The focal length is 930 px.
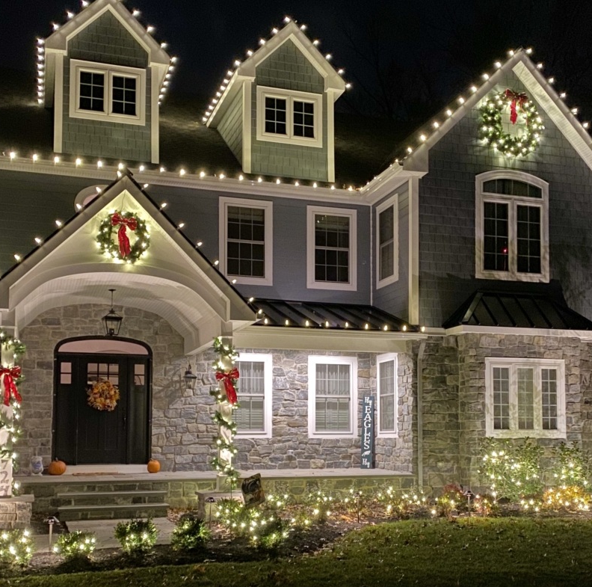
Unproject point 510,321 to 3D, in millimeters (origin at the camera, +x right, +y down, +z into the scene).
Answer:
(3752, 498, 16215)

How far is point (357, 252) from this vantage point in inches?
704

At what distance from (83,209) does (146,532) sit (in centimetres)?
477

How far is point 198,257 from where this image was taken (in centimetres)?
1343

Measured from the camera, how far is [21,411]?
14.6 metres

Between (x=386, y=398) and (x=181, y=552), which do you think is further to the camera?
(x=386, y=398)

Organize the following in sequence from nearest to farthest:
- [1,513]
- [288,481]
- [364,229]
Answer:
1. [1,513]
2. [288,481]
3. [364,229]

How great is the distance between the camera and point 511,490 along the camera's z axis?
15.2 m

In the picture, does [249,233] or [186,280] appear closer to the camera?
[186,280]

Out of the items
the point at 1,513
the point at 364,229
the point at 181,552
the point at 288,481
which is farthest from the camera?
the point at 364,229

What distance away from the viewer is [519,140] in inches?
688

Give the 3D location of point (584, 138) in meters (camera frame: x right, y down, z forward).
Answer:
(5.52, -2.96, 17.73)

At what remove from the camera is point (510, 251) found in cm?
1737

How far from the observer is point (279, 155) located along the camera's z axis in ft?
57.6

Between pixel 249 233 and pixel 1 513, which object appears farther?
pixel 249 233

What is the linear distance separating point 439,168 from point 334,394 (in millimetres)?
4676

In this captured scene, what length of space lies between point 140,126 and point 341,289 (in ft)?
15.8

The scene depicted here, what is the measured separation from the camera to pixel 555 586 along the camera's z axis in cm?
870

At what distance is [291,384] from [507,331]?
405cm

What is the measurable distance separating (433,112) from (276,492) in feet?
54.2

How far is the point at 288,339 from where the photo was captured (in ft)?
51.3

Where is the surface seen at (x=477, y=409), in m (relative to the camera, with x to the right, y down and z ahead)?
(3.11, 1.98, 15.86)

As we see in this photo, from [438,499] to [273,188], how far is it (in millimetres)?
6373
